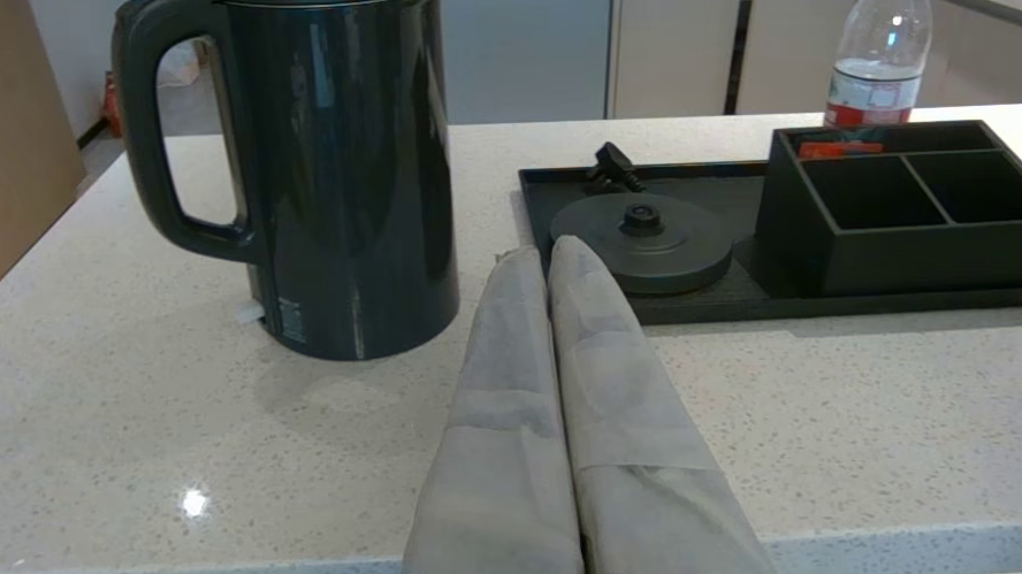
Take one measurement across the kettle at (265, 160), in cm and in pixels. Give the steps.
Physical size: about 18.1 cm
Edges: (130, 166), (447, 153)
Size in the image = sqrt((447 - 130)^2 + (166 - 153)^2) = 317 px
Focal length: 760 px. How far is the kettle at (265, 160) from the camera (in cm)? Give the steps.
Depth = focal length * physical size / size in the image = 760 * 18.1 / 317 = 43.4 cm
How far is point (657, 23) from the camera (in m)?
2.081
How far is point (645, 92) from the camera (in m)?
2.183
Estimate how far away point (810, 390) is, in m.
0.467
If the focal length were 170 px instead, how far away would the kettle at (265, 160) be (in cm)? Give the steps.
Depth = focal length * physical size / size in the image = 170 * 18.1 / 317 = 9.7 cm
